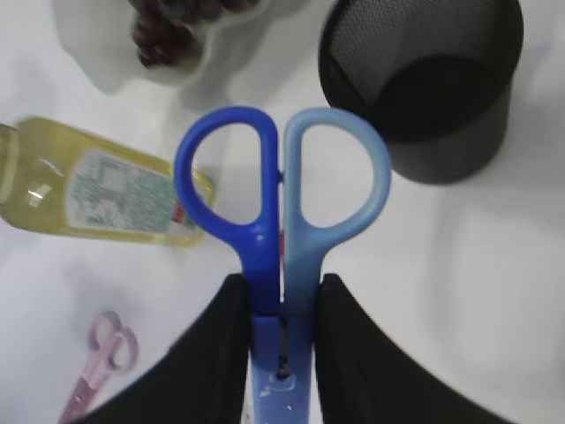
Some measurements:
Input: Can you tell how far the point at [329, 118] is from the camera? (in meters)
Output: That's 0.098 meters.
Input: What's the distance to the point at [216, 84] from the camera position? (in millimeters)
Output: 357 millimeters.
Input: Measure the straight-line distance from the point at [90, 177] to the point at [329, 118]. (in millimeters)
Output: They're about 182 millimeters apart.
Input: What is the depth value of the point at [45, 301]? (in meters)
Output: Close to 0.409 meters.
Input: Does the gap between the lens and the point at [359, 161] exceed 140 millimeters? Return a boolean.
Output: true
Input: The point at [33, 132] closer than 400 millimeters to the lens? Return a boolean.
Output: true
